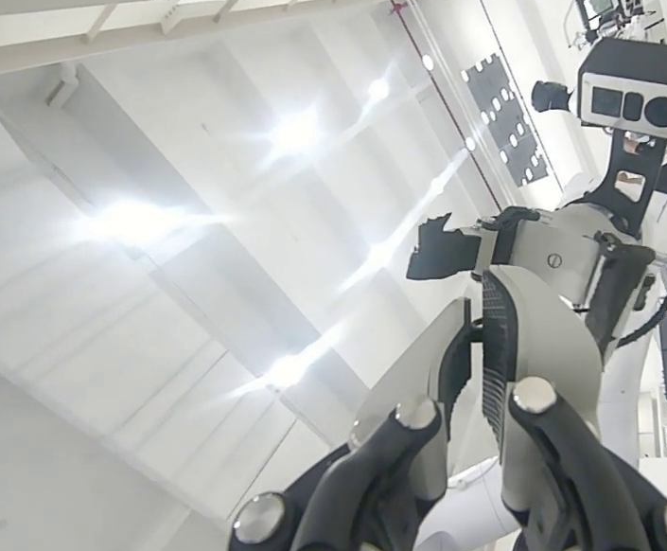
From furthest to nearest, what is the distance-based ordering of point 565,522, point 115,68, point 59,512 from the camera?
point 115,68
point 59,512
point 565,522

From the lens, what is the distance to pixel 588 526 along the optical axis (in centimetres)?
5.6

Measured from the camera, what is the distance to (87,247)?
202.70 inches

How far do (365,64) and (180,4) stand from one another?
2.318 meters

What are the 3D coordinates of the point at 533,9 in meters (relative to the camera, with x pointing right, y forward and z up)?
(2.990, 5.964, 4.068)

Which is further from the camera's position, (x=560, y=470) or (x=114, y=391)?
(x=114, y=391)

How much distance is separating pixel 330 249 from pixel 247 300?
124.3cm

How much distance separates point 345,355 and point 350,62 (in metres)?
4.174

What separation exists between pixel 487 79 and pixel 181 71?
14.346 feet

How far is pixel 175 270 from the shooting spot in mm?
5692

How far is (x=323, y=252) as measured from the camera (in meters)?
6.138

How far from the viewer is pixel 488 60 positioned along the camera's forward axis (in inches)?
262.70

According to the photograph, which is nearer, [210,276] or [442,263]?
[442,263]

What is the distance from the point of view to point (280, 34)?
6.127 m

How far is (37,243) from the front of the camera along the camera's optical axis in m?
4.962

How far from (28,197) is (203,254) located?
4.919 ft

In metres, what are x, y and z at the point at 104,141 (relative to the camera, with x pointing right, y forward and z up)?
(-2.286, 5.707, 1.426)

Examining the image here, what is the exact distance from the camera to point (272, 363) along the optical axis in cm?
605.5

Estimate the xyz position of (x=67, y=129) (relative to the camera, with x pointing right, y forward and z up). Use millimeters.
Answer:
(-2529, 5549, 1478)

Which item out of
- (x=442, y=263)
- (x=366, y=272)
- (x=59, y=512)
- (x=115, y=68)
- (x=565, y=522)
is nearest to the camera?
(x=565, y=522)

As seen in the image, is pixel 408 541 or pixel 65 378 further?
pixel 65 378

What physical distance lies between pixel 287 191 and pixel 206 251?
3.970 feet

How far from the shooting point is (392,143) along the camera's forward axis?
6529 millimetres
